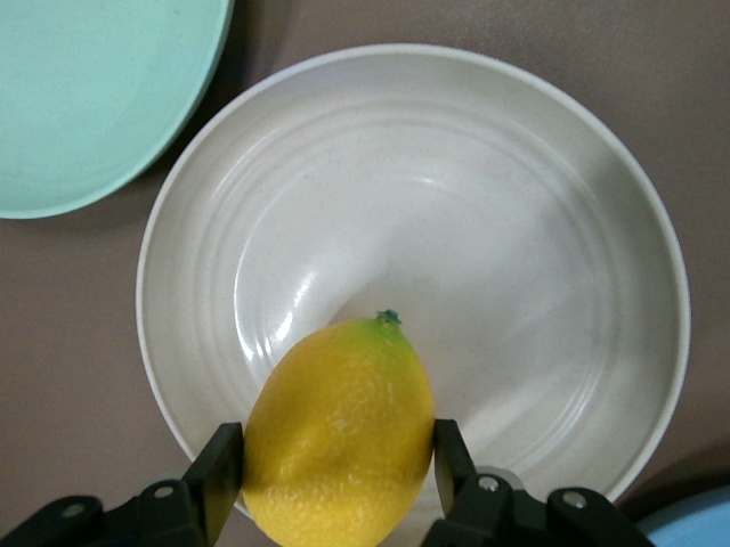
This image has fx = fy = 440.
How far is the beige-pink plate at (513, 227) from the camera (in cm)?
14.8
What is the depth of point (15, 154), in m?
0.187
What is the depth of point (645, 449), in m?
0.145
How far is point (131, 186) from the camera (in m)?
0.191
